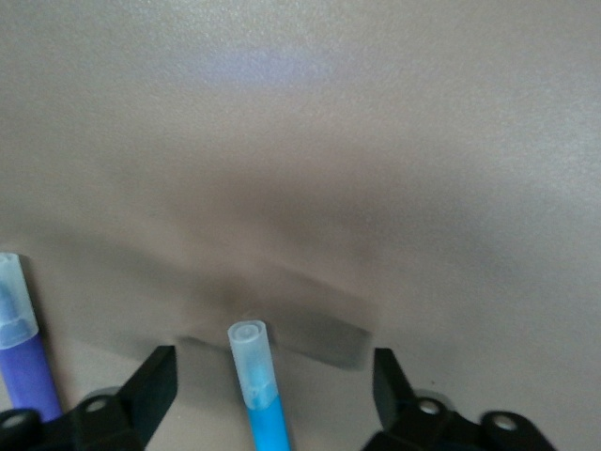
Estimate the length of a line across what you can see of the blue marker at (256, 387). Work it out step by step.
Physical span: about 1.5 cm
Endpoints: (241, 390), (275, 384)
Apparent span = sqrt((275 - 241)^2 + (390 - 384)^2) = 35 px
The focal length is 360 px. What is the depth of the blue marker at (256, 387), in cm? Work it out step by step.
Distance = focal length * physical span / apparent span = 360 * 1.5 / 35 = 15.4 cm
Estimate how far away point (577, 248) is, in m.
0.139
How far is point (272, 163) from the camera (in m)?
0.131
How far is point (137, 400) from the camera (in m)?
0.115
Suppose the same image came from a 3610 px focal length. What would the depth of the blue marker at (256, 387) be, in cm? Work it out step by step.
Distance = focal length * physical span / apparent span = 3610 * 1.5 / 35 = 154.7 cm
